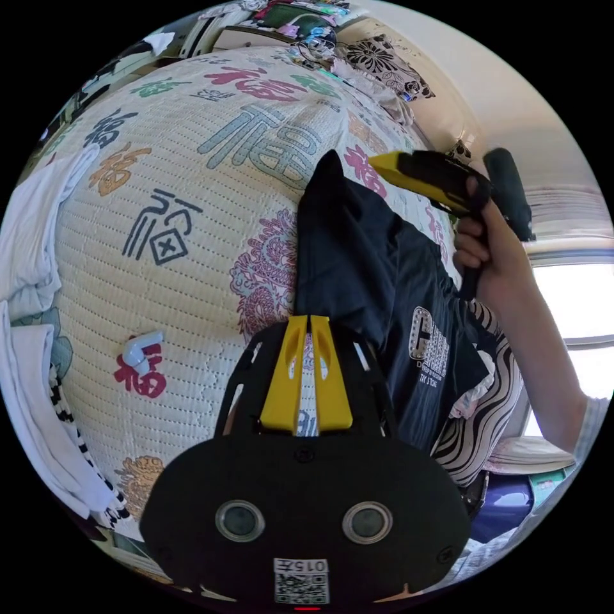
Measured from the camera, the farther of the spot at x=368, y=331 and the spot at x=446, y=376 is the spot at x=446, y=376.
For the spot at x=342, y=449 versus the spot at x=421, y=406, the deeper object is the spot at x=421, y=406.
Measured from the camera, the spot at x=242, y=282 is seventeen centimetres away.
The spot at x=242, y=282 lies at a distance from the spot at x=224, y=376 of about nine centimetres.
